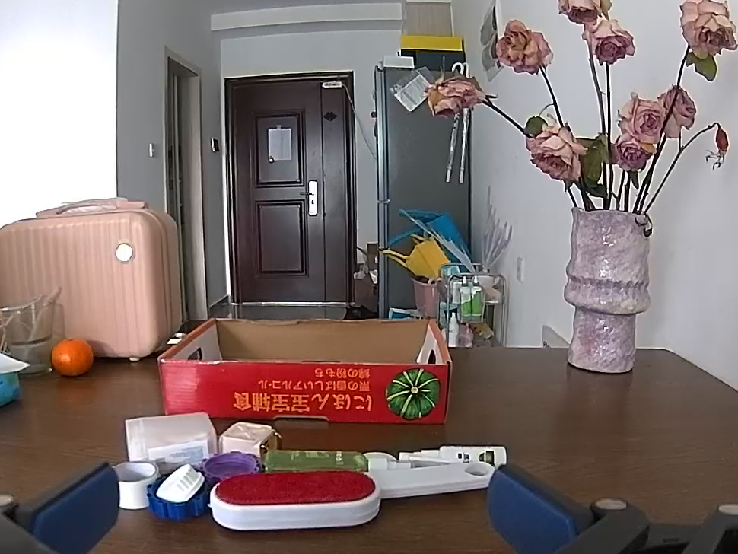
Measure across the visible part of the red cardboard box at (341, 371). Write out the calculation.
True size ≈ 32.7 cm
Opposite edges: (159, 371), (450, 371)
Size in pixels = 450 - 159 = 291 px
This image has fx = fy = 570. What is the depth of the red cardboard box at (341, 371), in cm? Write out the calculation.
Distance = focal length × true size / size in pixels = 570 × 32.7 / 291 = 64.1 cm
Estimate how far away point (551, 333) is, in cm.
168.5
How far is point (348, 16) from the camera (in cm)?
434.8
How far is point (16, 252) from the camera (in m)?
0.840
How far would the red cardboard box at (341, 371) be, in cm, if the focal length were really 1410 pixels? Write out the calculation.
Distance = focal length × true size / size in pixels = 1410 × 32.7 / 291 = 158.4 cm
